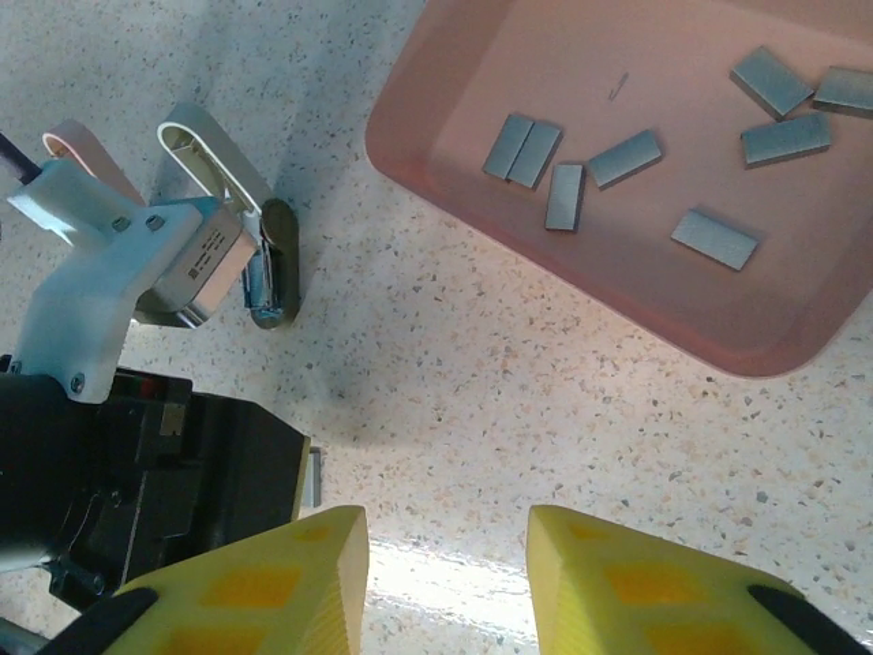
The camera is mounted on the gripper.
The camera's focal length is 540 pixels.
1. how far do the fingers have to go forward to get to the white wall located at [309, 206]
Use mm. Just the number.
White wall not found
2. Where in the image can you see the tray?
[764, 358]
